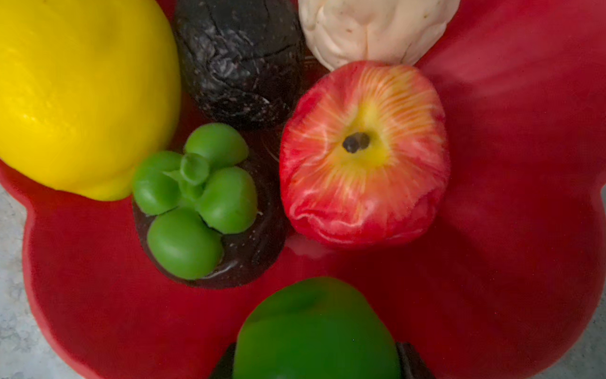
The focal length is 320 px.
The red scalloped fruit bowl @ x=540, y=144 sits 13 cm from the camera.
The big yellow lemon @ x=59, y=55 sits 10 cm from the camera.
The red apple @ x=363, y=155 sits 10 cm from the camera.
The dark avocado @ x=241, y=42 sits 12 cm from the camera.
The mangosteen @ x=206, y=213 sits 11 cm from the camera.
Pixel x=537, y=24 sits 13 cm from the camera.
